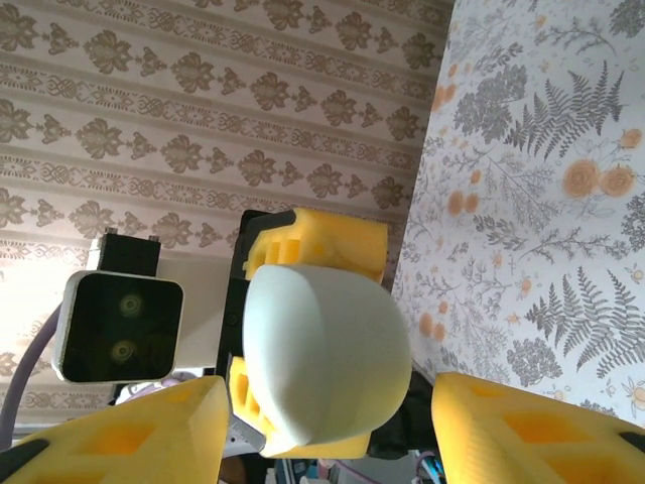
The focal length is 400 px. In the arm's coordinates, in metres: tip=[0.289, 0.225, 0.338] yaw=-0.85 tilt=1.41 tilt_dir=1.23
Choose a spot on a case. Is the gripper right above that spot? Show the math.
Case: pixel (323, 353)
Going straight down, the gripper lands at: (330, 391)
Gap right in the image ≈ 0.007 m
Gap up in the image ≈ 0.007 m
Image right, in the arm's axes = (cos(yaw), sin(yaw)) = (cos(-0.85), sin(-0.85)) = (0.660, -0.751)
Image up, in the arm's axes = (-sin(yaw), cos(yaw)) = (0.751, 0.660)
Move = gap right × image right + gap up × image up = 0.007 × (0.660, -0.751) + 0.007 × (0.751, 0.660) = (0.010, -0.001) m
Target = tip + move = (0.289, 0.225) + (0.010, -0.001) = (0.299, 0.224) m
Length of the move = √(0.010² + (-0.001)²) = 0.010 m
Lined up (within 0.02 m)? 0.010 < 0.02, so yes
